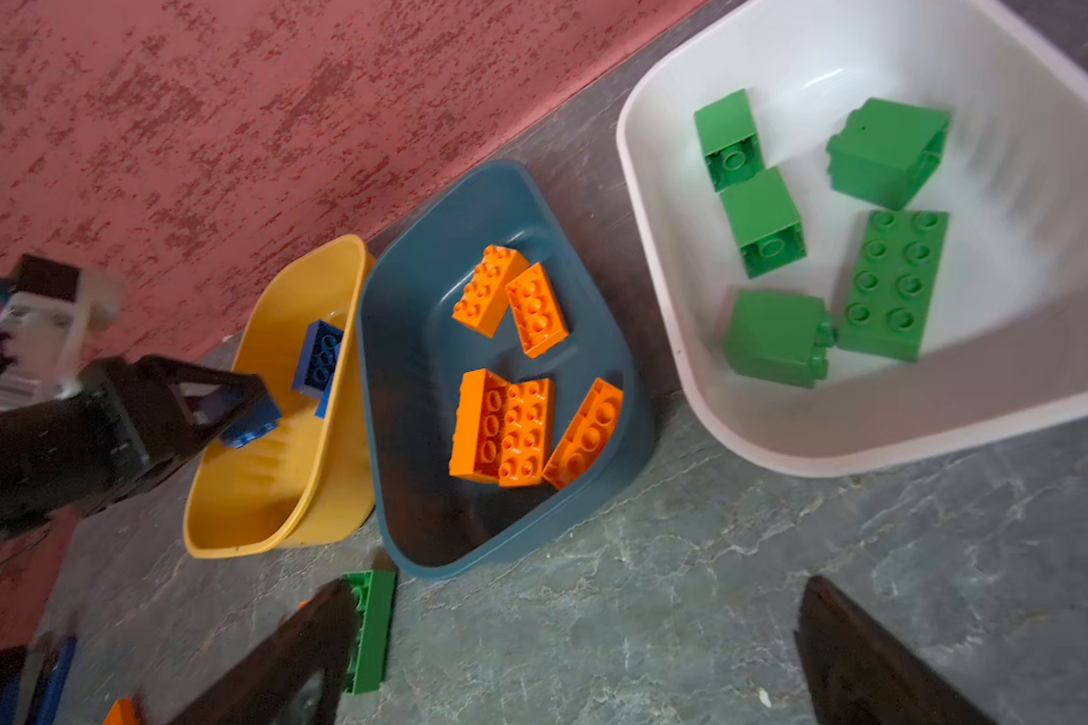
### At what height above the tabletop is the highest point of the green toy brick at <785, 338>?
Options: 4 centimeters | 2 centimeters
4 centimeters

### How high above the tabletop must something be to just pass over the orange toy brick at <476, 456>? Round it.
3 centimeters

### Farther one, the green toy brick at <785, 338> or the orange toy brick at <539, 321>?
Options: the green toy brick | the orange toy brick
the orange toy brick

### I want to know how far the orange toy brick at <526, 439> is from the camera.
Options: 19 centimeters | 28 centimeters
28 centimeters

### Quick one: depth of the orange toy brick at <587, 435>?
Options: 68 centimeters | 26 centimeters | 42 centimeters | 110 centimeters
26 centimeters

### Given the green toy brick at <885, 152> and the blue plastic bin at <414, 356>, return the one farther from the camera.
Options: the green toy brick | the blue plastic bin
the blue plastic bin

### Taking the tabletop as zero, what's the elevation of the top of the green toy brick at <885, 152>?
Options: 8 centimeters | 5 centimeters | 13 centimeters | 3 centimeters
3 centimeters

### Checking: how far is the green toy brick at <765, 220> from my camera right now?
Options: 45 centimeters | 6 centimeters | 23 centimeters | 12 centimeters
23 centimeters

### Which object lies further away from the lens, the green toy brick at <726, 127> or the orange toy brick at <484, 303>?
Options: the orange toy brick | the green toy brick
the orange toy brick

